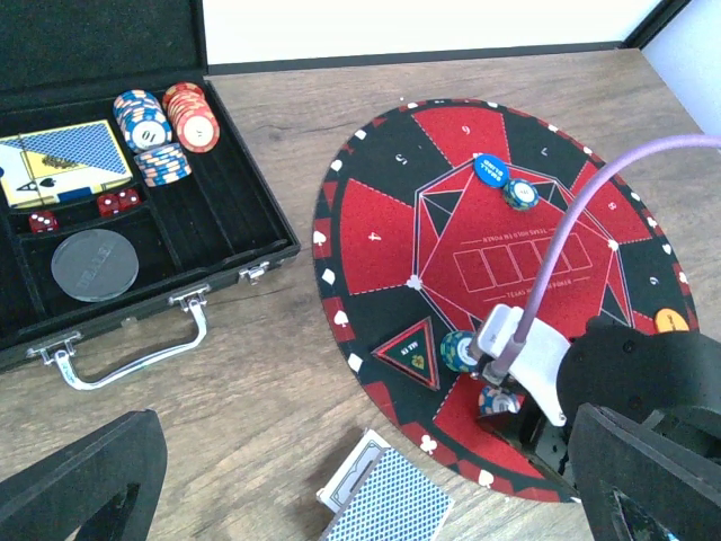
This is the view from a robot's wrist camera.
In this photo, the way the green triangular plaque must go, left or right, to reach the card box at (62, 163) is left.
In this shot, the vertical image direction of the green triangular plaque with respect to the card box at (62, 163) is down.
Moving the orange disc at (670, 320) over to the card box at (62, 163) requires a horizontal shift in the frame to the left.
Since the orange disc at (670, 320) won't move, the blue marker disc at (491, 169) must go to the right in the image to meet it.
